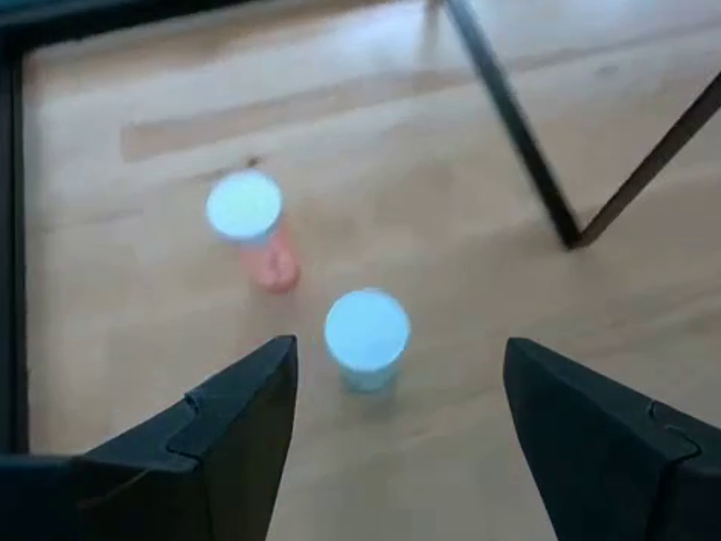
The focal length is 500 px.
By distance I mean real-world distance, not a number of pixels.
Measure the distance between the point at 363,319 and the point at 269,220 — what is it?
48 millimetres

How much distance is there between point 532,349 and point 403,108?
195mm

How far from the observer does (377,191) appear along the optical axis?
24.4 cm

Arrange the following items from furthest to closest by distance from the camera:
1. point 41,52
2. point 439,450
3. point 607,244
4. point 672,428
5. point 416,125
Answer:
point 41,52 → point 416,125 → point 607,244 → point 439,450 → point 672,428

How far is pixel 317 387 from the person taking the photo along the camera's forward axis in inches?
8.16

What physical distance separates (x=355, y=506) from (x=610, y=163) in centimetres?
20.2

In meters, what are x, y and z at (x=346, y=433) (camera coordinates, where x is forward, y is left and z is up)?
(0.200, 0.006, -0.066)

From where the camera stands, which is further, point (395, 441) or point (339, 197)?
point (339, 197)

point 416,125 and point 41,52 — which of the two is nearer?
point 416,125

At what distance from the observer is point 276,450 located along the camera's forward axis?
0.087 m

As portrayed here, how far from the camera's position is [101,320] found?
22.1 centimetres

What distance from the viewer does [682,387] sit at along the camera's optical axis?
20.3 cm

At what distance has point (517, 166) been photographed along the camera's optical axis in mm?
247

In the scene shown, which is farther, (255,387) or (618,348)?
(618,348)

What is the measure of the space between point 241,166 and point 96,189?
7.3 centimetres

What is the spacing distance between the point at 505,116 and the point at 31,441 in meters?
0.266

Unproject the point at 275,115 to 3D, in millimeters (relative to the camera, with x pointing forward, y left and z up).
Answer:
(263, 45, 83)

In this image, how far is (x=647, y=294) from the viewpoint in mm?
219

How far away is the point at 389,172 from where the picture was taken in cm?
24.7

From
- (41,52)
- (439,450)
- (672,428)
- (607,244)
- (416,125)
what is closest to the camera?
(672,428)

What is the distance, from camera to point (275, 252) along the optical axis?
190 mm

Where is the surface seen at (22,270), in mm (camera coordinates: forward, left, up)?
(229, 157, 0)

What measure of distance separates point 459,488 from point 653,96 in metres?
0.226
